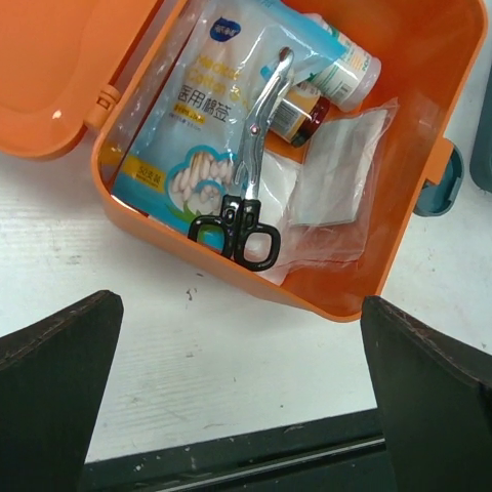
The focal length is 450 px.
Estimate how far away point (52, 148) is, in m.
0.19
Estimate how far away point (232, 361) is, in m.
0.33
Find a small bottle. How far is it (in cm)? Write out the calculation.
Pixel: (302, 108)
Opposite edges: (283, 137), (317, 90)
Span in pixels = sqrt((317 - 283)^2 + (137 - 90)^2) = 58 px
Actual span ≈ 4.0 cm
Depth = focal length * actual span / span in pixels = 450 * 4.0 / 58 = 31.0 cm
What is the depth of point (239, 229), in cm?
29.2
